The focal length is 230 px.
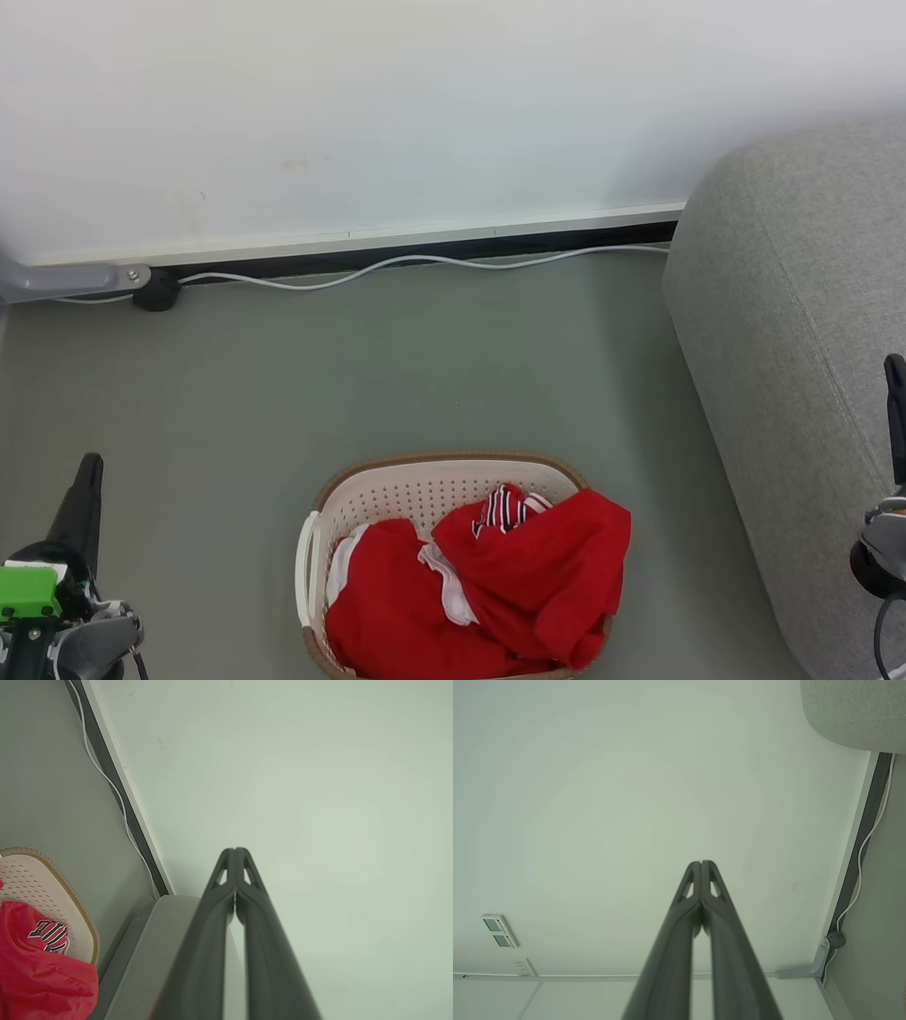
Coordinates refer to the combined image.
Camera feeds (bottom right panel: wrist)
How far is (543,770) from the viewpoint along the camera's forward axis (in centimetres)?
65.7

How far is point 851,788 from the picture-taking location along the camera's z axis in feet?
2.048

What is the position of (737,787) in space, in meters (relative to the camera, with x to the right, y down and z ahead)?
(0.163, -0.174, 0.645)

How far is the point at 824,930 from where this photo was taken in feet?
2.842

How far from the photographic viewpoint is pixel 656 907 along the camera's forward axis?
0.855 metres

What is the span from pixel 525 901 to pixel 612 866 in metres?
0.371

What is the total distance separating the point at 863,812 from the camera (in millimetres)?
642

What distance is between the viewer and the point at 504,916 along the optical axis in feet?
3.013

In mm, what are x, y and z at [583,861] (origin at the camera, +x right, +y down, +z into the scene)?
(-311, 38, 783)

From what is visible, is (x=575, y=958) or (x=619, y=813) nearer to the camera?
(x=619, y=813)

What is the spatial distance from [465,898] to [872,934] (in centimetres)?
140.8

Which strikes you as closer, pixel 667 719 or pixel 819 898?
pixel 667 719

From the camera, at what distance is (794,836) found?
70.3 cm

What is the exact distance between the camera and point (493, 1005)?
37.92 inches

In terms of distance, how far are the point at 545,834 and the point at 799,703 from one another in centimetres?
79.9

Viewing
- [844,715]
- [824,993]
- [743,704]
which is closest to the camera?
[844,715]

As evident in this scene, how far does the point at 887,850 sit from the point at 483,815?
3.857 feet
